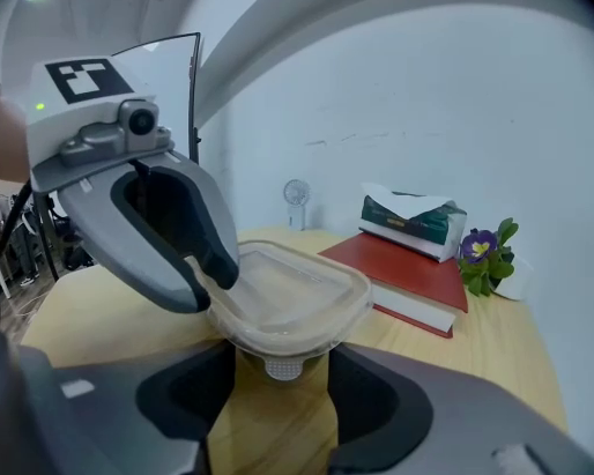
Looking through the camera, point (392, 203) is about 25.3 cm away.
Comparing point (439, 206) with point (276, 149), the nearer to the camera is point (439, 206).
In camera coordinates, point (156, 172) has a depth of 8.9 cm.
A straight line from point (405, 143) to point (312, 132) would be 25.8 cm long.
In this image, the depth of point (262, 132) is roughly 61.8 cm.
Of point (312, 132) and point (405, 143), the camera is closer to point (405, 143).
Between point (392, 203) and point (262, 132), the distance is 57.5 cm.
